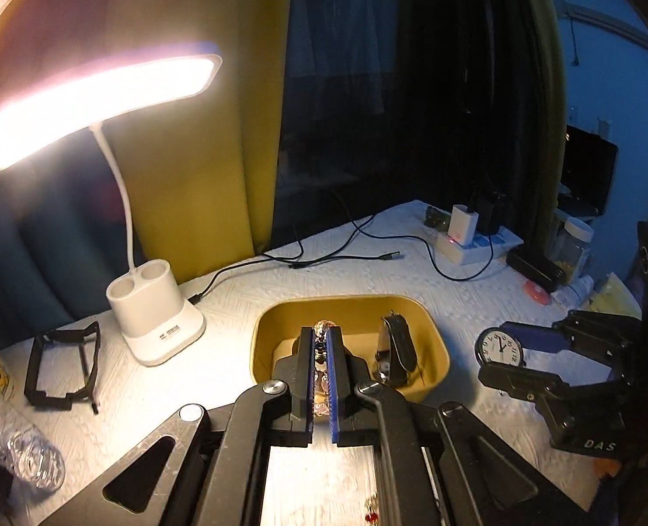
What depth would a depth sensor at the camera report for the surface at <249, 275>? 391 mm
What depth would a depth sensor at the camera report for the surface at <140, 196>? 278 mm
What depth would a depth sensor at the camera report for the surface at <468, 270>? 398 mm
What depth would a depth sensor at the camera report for the surface at <230, 104>? 263 mm
